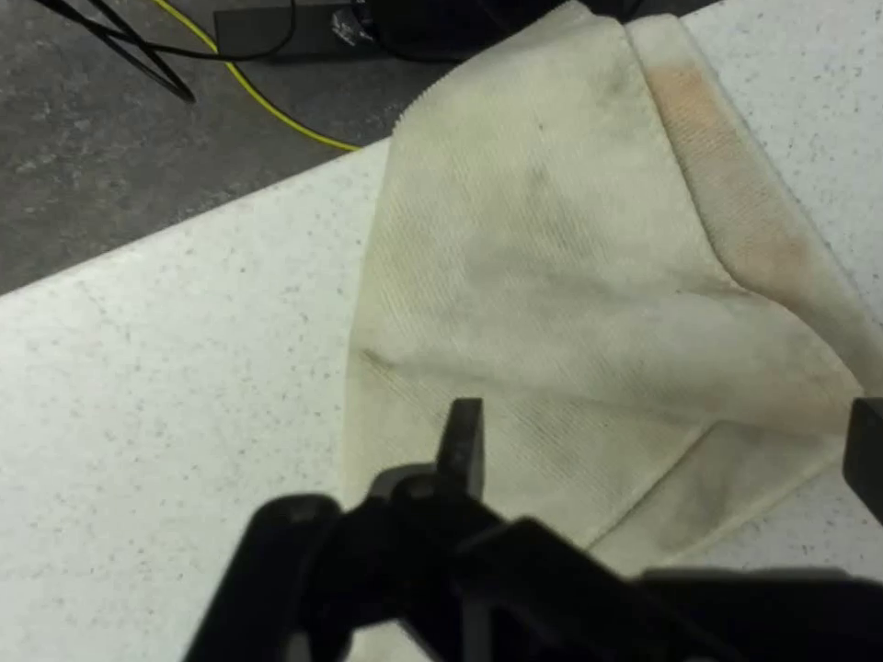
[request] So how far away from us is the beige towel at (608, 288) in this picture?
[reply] Roughly 25.9 centimetres.
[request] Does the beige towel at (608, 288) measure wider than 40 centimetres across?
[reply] No.
